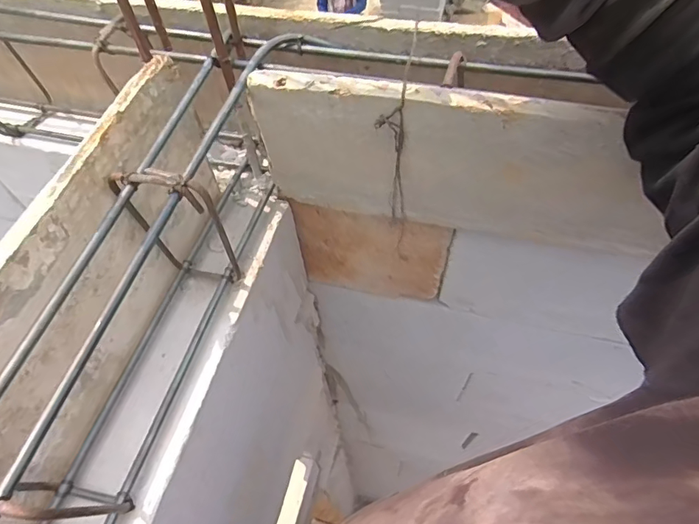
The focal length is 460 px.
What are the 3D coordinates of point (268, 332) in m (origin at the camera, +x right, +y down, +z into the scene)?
(-0.095, 0.083, 0.544)

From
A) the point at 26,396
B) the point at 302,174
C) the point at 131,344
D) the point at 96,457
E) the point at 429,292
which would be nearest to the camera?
the point at 26,396

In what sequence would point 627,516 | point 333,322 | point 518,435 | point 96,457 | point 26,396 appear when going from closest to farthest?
point 627,516 → point 26,396 → point 96,457 → point 333,322 → point 518,435

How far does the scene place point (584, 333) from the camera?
0.62 m

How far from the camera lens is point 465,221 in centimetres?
47.5

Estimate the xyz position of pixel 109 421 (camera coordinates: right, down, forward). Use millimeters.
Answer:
(-201, 133, 386)

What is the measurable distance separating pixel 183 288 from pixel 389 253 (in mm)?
245

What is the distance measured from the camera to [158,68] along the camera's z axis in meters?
0.37

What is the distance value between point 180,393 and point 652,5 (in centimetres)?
42.0

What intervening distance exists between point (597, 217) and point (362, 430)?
117.5cm

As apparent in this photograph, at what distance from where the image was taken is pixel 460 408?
1.02 metres

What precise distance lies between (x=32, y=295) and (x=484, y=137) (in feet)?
1.12

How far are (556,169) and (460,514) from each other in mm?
274

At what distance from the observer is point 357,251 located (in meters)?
0.59

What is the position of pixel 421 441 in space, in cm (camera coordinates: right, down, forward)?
(21.0, 52.3, 134.7)

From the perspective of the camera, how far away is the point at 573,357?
690 mm

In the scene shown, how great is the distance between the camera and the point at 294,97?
0.39 m

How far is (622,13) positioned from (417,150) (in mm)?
183

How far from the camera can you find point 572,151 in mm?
360

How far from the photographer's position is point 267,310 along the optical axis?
0.53 m

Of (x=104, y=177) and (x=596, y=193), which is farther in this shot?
(x=596, y=193)

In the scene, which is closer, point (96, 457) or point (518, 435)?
point (96, 457)

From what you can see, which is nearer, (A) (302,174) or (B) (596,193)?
(B) (596,193)
